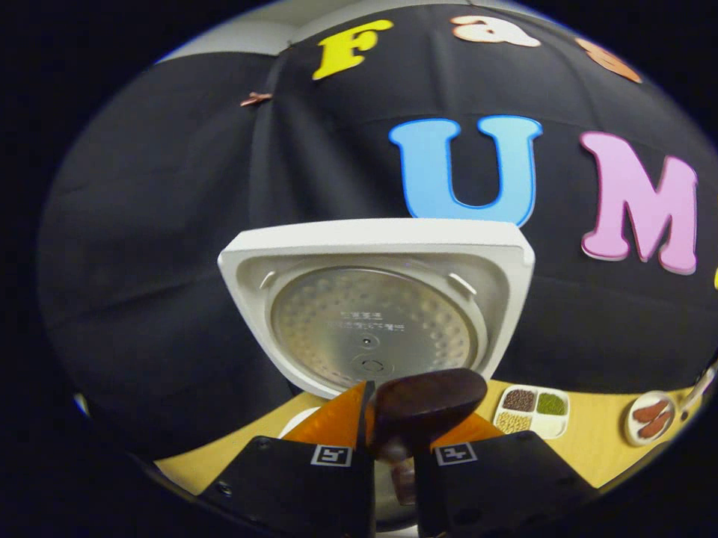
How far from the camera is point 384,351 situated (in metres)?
0.185

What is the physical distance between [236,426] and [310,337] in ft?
2.805

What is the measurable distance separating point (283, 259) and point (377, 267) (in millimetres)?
62

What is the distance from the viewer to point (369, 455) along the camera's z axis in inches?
2.52

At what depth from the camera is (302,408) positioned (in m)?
0.385

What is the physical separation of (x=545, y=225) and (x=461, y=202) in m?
0.183

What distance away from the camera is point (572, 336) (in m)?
0.359

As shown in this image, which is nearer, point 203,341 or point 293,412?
point 293,412

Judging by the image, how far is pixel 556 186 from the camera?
321mm

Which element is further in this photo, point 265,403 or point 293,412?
point 265,403

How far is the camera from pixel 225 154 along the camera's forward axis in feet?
1.805

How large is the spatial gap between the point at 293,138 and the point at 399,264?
0.638m

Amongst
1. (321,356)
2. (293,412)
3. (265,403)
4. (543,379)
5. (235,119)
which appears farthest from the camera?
(265,403)

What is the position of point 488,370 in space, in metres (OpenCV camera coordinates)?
(0.107, 0.098, 0.166)

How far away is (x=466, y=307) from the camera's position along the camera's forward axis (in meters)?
0.143

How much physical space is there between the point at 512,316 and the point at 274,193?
67.4 cm

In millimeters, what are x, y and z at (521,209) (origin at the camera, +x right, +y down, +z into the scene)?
(312, -136, 378)

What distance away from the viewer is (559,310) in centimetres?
37.4

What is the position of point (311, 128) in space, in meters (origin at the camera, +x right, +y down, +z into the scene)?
(-0.144, -0.433, 0.543)

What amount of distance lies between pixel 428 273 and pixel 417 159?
1.397ft

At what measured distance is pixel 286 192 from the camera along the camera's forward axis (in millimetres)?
622

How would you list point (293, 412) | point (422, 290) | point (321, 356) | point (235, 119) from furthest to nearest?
point (235, 119) → point (293, 412) → point (321, 356) → point (422, 290)

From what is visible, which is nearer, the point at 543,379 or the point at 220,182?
the point at 543,379
